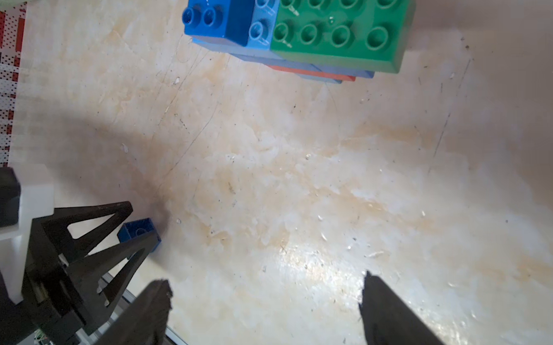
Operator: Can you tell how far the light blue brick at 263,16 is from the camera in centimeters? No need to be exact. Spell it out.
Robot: fifteen centimetres
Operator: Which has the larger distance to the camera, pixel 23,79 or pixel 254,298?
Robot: pixel 23,79
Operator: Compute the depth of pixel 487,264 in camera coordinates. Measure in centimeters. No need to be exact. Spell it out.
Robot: seventeen centimetres
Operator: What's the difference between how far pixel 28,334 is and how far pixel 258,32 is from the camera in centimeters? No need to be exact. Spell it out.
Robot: eight centimetres
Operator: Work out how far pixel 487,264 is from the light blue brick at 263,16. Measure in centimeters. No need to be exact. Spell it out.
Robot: eighteen centimetres
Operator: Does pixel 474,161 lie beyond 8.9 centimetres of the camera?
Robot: yes
